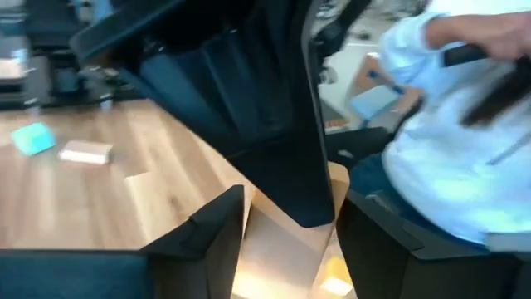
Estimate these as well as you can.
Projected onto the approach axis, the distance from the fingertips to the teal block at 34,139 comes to 26.9 centimeters.
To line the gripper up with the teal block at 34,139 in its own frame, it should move 34.8 centimeters to the left and 5.9 centimeters down.
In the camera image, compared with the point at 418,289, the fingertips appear higher.
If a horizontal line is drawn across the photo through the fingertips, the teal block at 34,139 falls above it.
